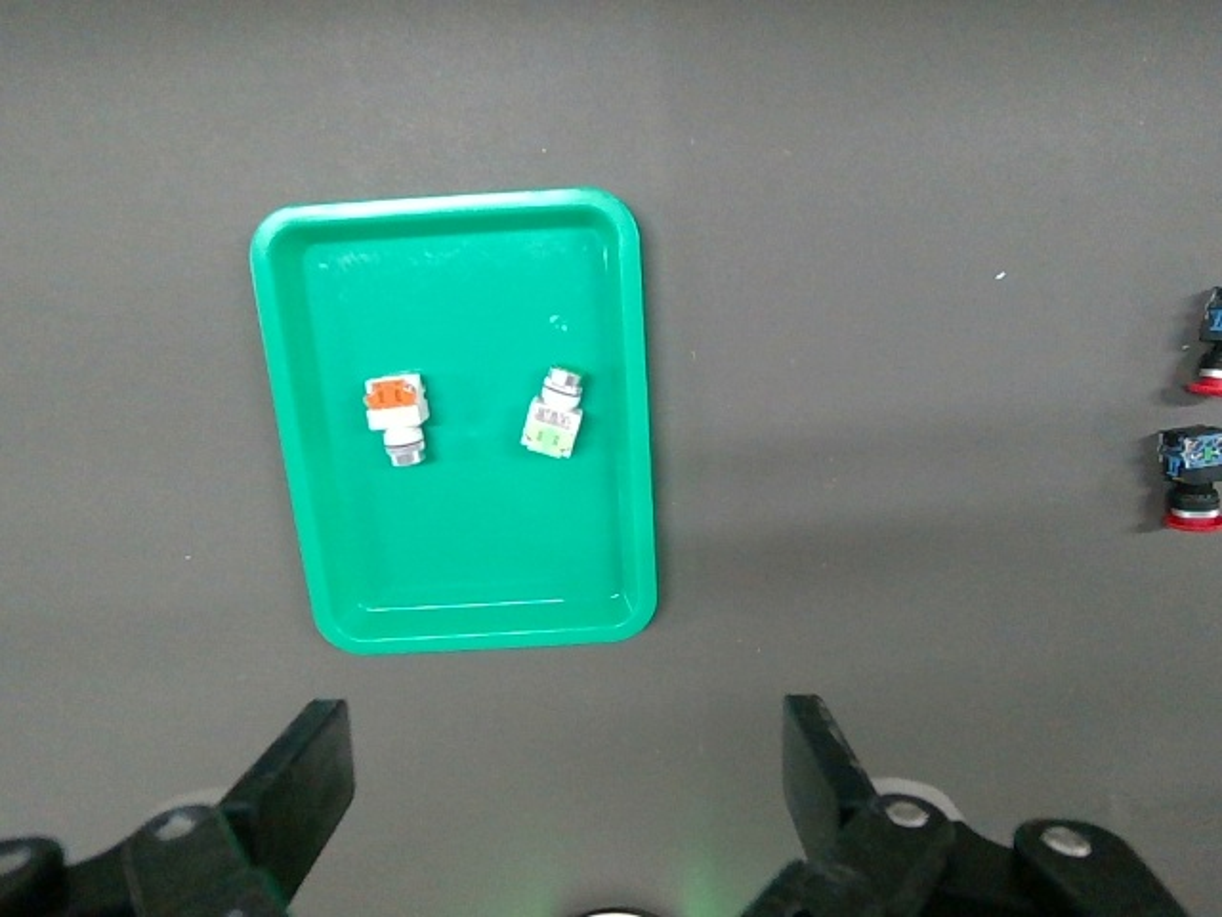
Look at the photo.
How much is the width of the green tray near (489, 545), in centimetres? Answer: 26.1
